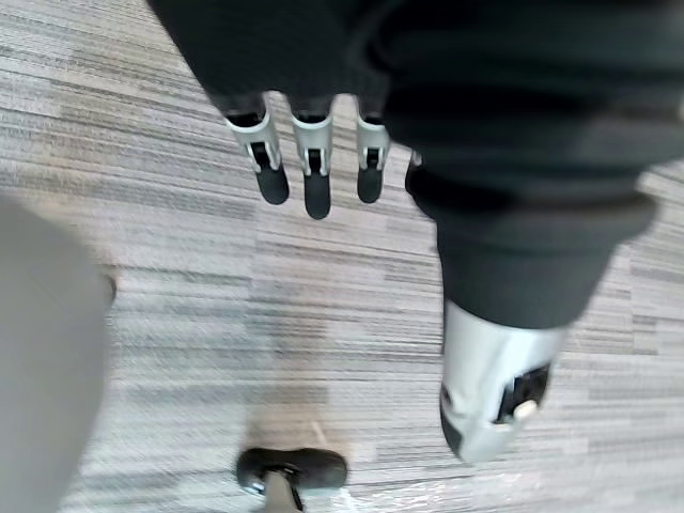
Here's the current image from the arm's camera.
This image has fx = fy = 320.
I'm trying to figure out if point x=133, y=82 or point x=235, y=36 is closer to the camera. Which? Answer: point x=235, y=36
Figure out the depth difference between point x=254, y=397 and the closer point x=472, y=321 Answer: 17.3 inches
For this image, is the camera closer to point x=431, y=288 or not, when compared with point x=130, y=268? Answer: nope
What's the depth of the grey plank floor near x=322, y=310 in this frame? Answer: 21.9 inches
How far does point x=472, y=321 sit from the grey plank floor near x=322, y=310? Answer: 19.5 inches
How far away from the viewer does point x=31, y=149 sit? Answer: 18.0 inches
